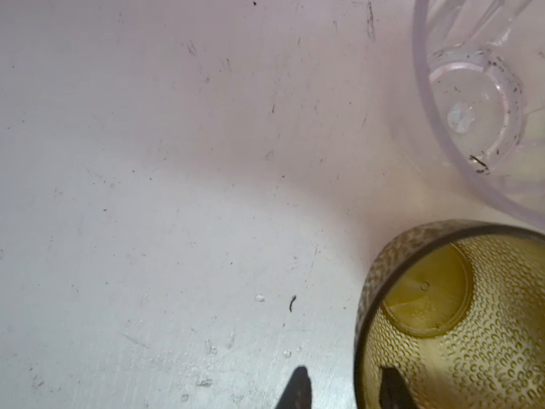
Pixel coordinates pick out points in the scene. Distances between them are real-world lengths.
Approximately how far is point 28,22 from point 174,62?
7.0 centimetres

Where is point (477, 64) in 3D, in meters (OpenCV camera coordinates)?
(0.099, -0.063, 0.147)

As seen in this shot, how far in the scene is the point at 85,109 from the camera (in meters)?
0.184

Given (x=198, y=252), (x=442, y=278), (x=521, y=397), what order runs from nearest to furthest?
1. (x=521, y=397)
2. (x=442, y=278)
3. (x=198, y=252)

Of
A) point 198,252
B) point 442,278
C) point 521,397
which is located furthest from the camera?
point 198,252

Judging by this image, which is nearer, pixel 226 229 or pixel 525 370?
pixel 525 370

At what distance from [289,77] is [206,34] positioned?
0.142 ft

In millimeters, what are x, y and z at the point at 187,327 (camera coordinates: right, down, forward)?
(-39, 56, 181)

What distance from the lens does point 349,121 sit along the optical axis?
16.0 cm

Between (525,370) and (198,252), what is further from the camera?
(198,252)

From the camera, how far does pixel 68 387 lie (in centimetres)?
19.4

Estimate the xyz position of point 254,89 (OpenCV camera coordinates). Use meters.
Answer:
(-0.007, -0.052, 0.168)

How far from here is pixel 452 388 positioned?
0.122 metres

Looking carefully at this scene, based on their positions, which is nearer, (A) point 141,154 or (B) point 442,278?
(B) point 442,278

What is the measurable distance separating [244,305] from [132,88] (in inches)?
4.37

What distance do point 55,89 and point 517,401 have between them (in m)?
0.230

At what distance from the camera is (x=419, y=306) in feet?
0.515

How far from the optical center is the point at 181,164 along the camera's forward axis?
177mm

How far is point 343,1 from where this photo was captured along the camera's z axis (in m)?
0.158

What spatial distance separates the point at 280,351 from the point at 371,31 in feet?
0.497

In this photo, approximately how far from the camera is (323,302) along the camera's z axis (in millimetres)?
168

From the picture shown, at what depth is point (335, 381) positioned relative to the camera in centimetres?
16.9

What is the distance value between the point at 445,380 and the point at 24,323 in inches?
7.76
